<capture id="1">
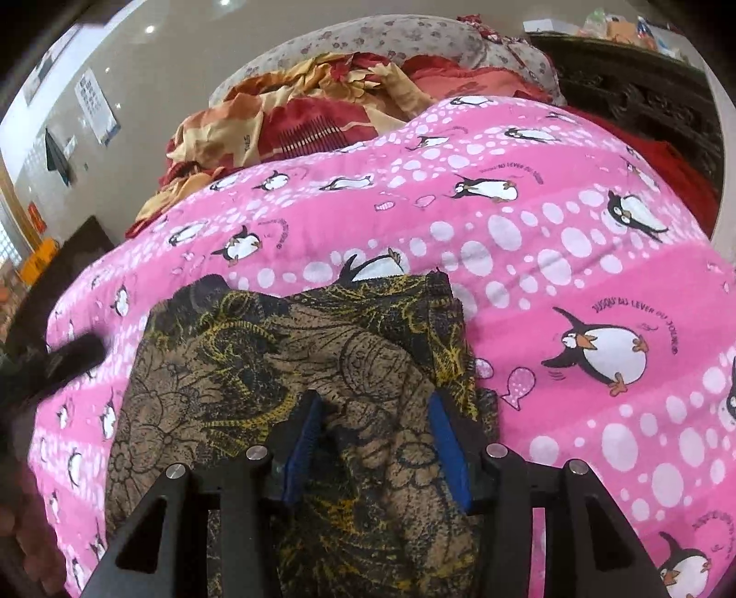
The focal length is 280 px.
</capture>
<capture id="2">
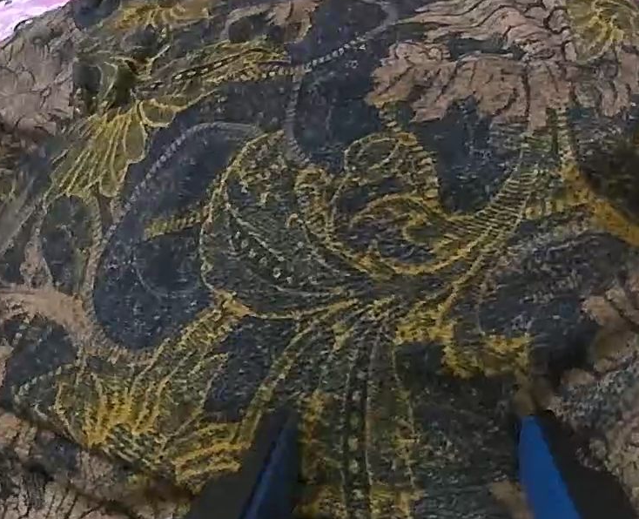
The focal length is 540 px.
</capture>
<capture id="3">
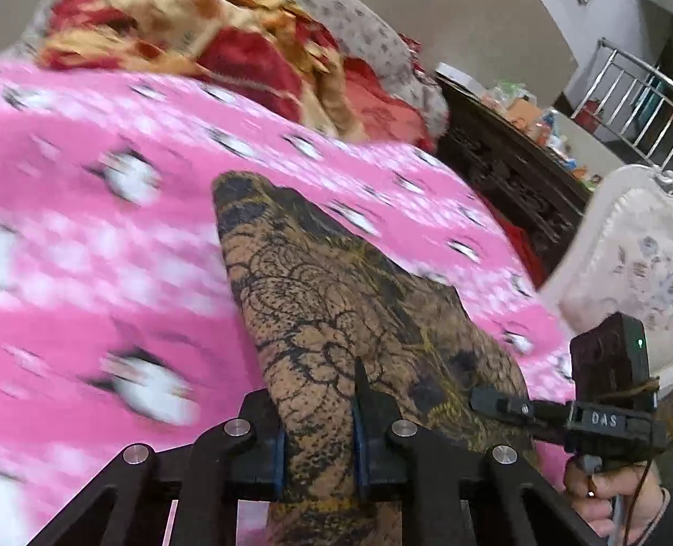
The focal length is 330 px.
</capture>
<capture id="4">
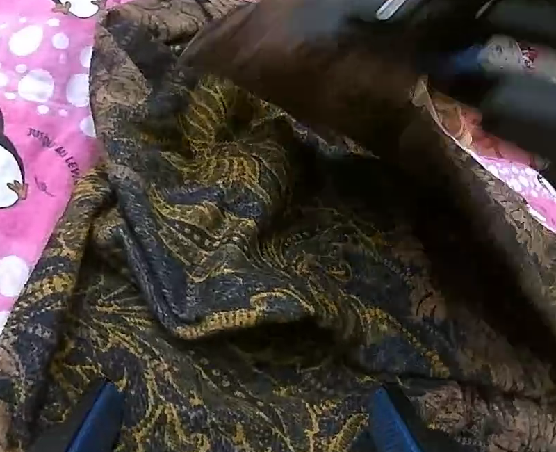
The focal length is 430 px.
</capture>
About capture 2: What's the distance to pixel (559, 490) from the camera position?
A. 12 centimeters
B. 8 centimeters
B
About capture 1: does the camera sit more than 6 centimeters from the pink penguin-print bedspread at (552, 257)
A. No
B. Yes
B
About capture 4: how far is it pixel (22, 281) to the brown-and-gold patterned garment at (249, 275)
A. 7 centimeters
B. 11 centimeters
A
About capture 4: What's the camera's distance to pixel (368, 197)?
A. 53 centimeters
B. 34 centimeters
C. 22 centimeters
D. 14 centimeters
C
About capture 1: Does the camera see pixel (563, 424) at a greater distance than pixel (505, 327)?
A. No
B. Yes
A
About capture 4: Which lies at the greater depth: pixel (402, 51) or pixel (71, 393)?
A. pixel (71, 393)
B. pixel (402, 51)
B
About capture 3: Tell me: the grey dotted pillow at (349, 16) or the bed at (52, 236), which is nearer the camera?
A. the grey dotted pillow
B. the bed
B
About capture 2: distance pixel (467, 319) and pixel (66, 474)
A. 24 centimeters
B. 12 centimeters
B
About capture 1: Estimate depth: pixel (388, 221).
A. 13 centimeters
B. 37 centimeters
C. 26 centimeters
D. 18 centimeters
D
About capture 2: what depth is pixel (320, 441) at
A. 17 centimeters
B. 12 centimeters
B
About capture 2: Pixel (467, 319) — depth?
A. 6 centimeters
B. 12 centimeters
B
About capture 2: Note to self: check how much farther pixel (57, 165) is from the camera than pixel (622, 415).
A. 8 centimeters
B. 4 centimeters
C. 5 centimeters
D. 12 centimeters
D
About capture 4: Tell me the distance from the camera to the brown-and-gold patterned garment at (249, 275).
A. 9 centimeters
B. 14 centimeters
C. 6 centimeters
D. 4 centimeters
B
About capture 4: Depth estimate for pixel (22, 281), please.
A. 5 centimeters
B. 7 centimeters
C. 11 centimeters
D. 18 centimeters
C
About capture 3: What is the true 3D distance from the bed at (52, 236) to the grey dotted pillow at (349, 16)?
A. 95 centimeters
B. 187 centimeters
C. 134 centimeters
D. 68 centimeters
A
